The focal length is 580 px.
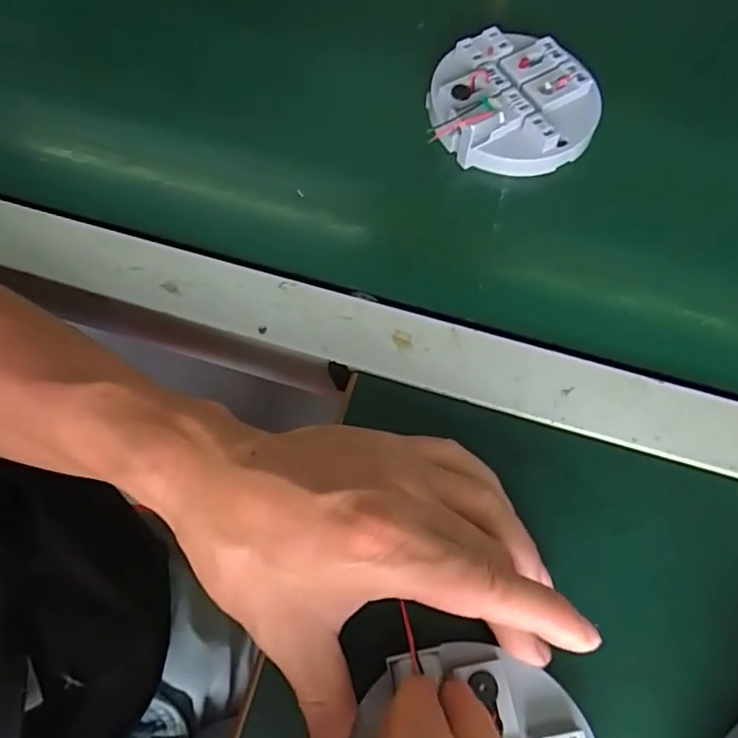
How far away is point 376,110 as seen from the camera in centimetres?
84.9

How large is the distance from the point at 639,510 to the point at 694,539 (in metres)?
0.027

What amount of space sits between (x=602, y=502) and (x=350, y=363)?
0.143m

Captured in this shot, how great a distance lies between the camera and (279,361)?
1.045 feet

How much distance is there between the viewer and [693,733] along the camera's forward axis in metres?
0.248

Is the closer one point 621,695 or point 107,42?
point 621,695

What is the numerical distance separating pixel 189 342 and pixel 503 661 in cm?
23.2

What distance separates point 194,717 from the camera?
384 millimetres

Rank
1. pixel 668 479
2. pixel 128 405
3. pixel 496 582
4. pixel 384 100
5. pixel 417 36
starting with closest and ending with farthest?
pixel 496 582 → pixel 128 405 → pixel 668 479 → pixel 417 36 → pixel 384 100

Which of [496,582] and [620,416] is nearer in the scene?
[496,582]

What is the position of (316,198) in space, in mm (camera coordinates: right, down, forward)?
(-100, -321, 1099)

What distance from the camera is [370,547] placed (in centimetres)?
20.7

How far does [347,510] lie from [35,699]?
0.193 m

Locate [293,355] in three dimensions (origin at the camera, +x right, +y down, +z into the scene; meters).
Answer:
(-0.040, -0.007, 0.308)

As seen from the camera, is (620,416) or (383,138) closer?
(620,416)

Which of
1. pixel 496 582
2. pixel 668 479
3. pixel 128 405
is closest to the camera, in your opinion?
pixel 496 582

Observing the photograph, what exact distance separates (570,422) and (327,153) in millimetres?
830

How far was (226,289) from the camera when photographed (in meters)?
0.316

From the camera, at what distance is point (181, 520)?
9.08 inches

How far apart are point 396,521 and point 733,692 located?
17.4 centimetres

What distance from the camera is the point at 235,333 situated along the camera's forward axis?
12.18 inches

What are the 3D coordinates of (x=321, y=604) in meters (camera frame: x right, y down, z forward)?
(-0.018, 0.088, 0.219)

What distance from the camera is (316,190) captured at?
42.87 inches
